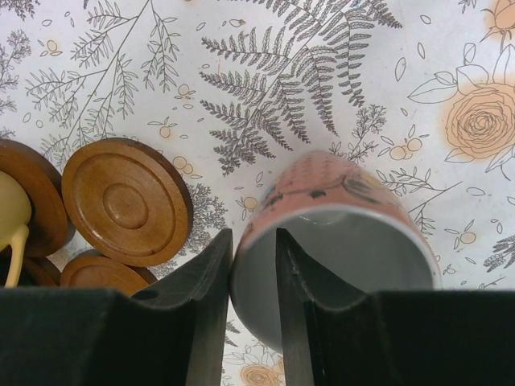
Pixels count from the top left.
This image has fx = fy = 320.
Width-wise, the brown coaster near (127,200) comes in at 11 cm.
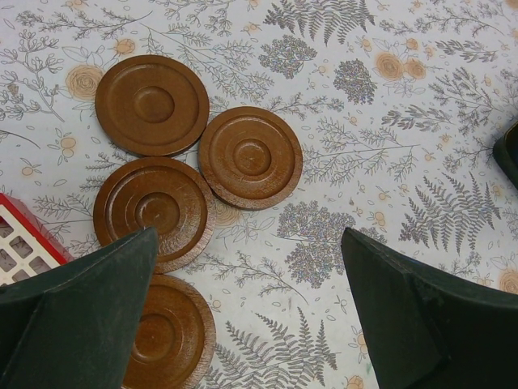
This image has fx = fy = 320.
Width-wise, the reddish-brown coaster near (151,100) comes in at 11 cm.
